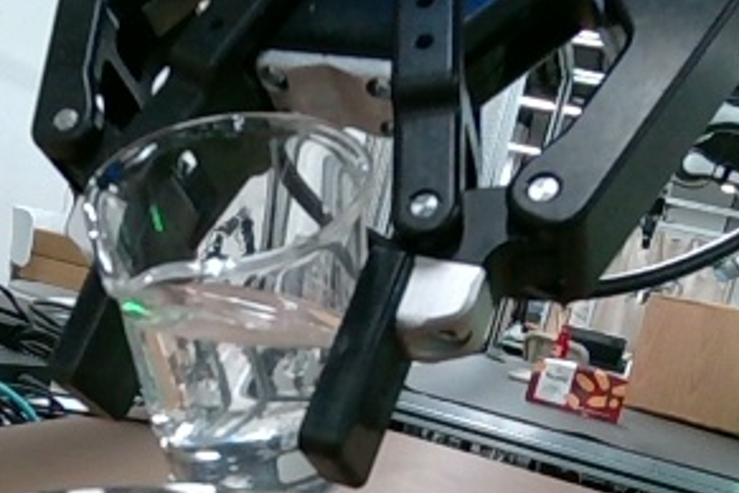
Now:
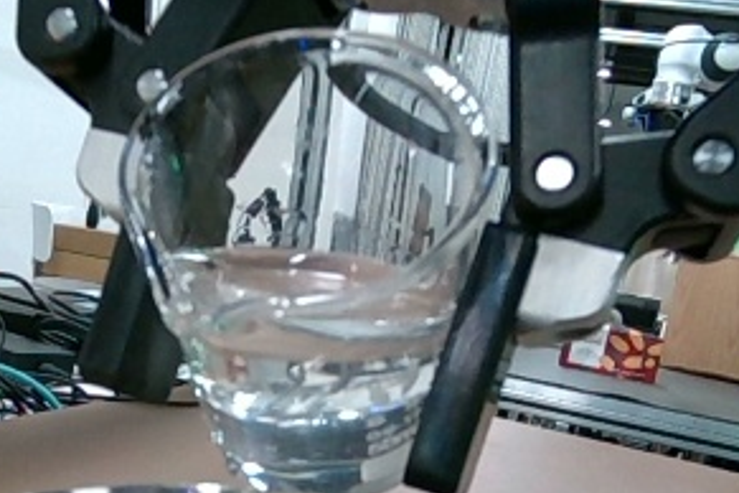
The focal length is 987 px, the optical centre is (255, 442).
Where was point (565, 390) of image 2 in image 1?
[528, 425]
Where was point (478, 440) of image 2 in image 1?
moved
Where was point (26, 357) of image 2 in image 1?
[5, 367]
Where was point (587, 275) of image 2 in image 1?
moved
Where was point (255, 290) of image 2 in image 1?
moved
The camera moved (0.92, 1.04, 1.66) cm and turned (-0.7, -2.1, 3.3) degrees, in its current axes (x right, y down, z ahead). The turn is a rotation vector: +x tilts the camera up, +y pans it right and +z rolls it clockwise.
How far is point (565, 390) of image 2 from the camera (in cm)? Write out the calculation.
Same point in image 1: (528, 425)
Lens distortion: small
Without the rotation = (528, 425) rotated by (0.7, 2.1, -3.3) degrees = (566, 396)
Parallax in y = 396 - 390 = 6 px, too small to triangulate
Depth by eye: about 189.9 cm
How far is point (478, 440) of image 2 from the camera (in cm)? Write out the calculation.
Same point in image 1: it moved, so can't triangulate
Depth by eye: about 15.6 cm
